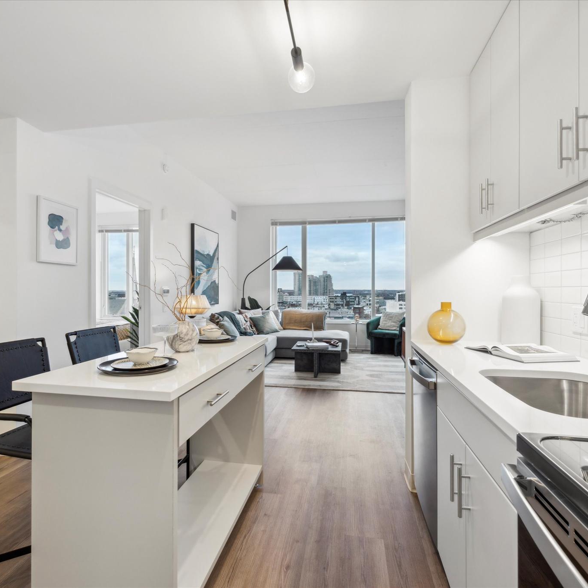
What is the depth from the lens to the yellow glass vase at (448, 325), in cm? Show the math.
Opposite edges: (446, 301), (446, 344)
True span parallel to the image plane ≈ 22.6 cm
Span in pixels = 344 - 301 = 43 px
Focal length ≈ 370 px
Depth = focal length · true span / span in pixels = 370 · 22.6 / 43 = 194.5 cm
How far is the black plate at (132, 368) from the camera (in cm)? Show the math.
Opposite edges: (97, 367), (177, 365)
True span parallel to the image plane ≈ 29.6 cm
Span in pixels = √((177 - 97)² + (367 - 365)²) = 80 px
Depth = focal length · true span / span in pixels = 370 · 29.6 / 80 = 136.9 cm
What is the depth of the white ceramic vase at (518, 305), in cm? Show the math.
Opposite edges: (521, 275), (520, 343)
True span parallel to the image plane ≈ 34.8 cm
Span in pixels = √((521 - 520)² + (343 - 275)²) = 68 px
Depth = focal length · true span / span in pixels = 370 · 34.8 / 68 = 189.4 cm
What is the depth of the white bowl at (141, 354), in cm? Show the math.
Opposite edges: (126, 354), (157, 350)
True span parallel to the image plane ≈ 11.9 cm
Span in pixels = √((157 - 126)² + (354 - 350)²) = 31 px
Depth = focal length · true span / span in pixels = 370 · 11.9 / 31 = 142.0 cm
